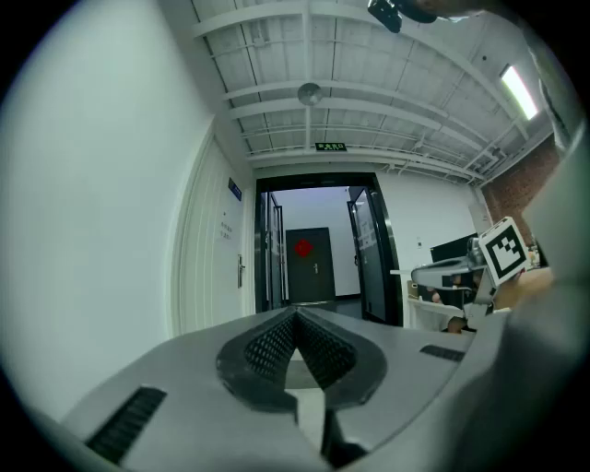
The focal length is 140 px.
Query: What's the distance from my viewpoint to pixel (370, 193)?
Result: The camera is 1.96m from pixel (370, 193).
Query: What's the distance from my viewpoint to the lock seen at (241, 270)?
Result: The camera is 1.36m from the lock seen at (241, 270).
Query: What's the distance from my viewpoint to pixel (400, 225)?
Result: The camera is 1.73m from pixel (400, 225).
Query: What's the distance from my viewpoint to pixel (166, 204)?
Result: The camera is 0.51m from pixel (166, 204).
